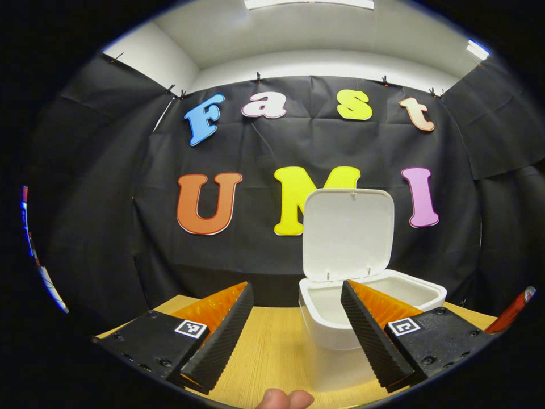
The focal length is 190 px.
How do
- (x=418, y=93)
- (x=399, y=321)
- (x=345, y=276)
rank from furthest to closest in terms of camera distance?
(x=418, y=93)
(x=345, y=276)
(x=399, y=321)

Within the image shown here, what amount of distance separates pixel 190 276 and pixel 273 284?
0.35m

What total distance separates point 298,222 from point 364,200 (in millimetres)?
371

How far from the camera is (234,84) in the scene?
849 mm

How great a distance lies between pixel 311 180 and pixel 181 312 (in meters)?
0.67

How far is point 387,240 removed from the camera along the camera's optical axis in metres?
0.31

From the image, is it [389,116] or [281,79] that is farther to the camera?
[281,79]

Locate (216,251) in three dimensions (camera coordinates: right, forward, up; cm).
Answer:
(-22.3, 65.5, -20.4)

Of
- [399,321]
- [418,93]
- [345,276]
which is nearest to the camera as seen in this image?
[399,321]

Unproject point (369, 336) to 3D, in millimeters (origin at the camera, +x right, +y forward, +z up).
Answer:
(49, 63, -83)

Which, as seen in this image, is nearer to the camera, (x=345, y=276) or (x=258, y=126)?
(x=345, y=276)

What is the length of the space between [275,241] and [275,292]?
0.739 feet

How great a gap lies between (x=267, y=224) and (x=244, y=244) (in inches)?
4.77

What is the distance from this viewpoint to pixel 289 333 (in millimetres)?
420

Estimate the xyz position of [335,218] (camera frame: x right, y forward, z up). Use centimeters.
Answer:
(11.5, 31.5, -3.0)

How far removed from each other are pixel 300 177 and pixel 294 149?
146 mm

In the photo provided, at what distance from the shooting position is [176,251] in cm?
66.5

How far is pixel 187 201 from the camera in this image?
0.72m

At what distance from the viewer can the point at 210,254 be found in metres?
0.65

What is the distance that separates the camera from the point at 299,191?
0.69 meters

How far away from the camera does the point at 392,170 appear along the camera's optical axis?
64.8 cm

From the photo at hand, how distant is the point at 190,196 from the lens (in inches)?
28.58
